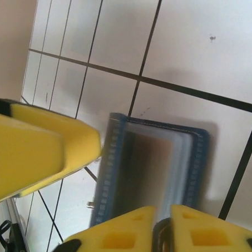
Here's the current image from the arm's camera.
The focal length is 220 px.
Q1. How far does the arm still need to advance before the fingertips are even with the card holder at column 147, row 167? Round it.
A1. I'd say 5cm.

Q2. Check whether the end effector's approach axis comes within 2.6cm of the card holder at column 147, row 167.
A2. Yep.

